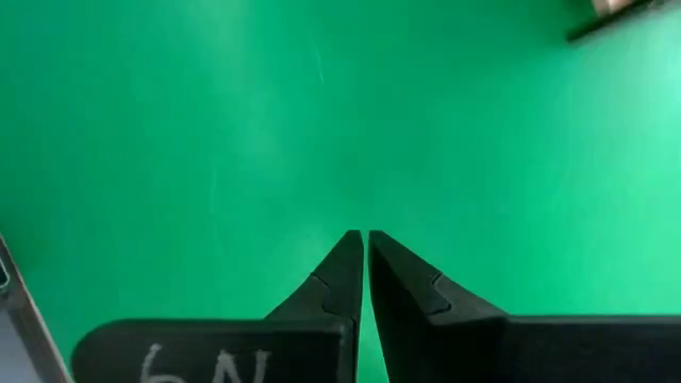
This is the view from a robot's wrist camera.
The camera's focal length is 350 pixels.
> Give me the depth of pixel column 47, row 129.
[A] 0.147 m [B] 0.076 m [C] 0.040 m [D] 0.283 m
D
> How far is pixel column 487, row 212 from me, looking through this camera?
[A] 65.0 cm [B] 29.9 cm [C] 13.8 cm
B
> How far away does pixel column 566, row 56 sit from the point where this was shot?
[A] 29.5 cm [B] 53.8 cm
A
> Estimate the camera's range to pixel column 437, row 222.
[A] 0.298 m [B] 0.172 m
A
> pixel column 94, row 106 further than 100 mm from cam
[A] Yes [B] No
A
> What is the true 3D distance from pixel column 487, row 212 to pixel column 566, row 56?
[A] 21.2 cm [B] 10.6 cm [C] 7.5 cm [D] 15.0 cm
D
